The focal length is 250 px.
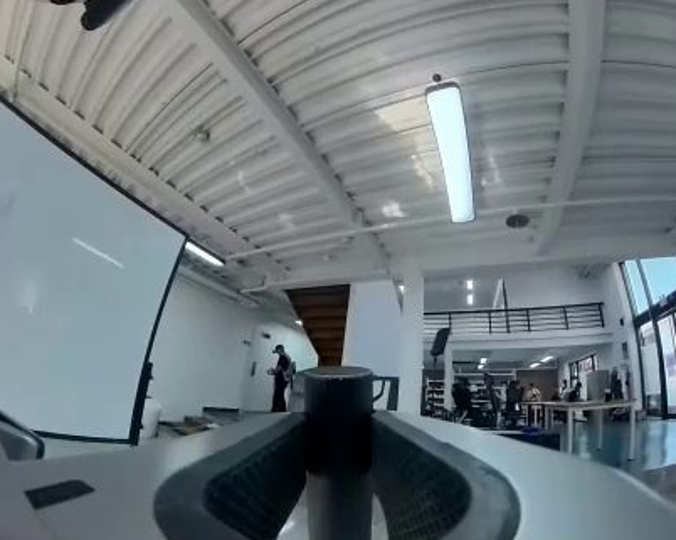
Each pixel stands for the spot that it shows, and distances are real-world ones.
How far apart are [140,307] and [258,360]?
15.473ft

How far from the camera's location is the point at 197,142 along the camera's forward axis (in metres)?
1.997

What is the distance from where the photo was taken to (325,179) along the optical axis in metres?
2.082

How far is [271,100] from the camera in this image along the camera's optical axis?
1.536 metres

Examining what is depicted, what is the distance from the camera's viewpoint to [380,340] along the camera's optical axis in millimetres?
4168

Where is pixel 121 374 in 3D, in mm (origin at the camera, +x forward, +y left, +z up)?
(744, 817, -378)

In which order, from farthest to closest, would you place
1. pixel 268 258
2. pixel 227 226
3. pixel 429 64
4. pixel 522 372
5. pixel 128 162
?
pixel 522 372 → pixel 268 258 → pixel 227 226 → pixel 128 162 → pixel 429 64

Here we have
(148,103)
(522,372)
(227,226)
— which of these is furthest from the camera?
(522,372)

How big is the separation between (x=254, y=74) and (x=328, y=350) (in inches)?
172.01

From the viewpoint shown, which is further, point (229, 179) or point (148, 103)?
point (229, 179)

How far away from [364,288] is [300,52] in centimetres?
317.3

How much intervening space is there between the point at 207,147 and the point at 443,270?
2905 millimetres

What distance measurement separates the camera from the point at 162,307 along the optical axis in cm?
94.4

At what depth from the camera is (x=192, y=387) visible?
13.018 feet

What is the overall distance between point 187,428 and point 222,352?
1600 mm

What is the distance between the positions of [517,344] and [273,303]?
564.0 cm

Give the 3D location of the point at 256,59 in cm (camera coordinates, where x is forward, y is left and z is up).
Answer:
(135.8, 52.8, 136.3)

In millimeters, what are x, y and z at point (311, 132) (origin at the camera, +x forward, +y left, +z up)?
(1867, 206, 1081)

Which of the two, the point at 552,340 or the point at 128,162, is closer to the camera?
the point at 128,162

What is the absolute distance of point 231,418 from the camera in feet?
13.490

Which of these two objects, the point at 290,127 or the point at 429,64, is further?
the point at 290,127

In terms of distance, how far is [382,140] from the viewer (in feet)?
6.089

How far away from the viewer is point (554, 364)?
4.758m
